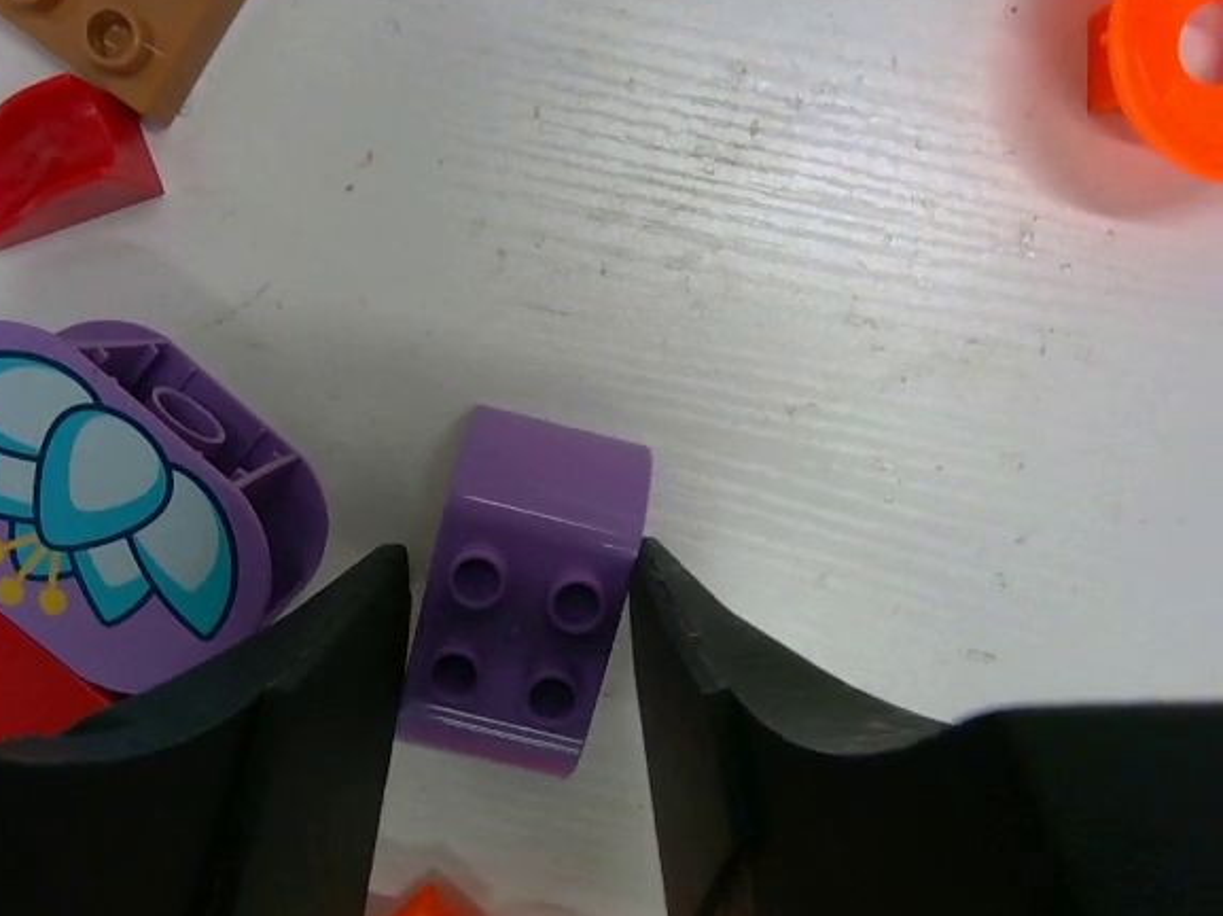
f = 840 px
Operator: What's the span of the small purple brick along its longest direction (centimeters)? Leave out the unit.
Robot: 5.6
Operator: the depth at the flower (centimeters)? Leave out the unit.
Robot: 12.0
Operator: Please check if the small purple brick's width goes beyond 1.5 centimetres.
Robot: Yep
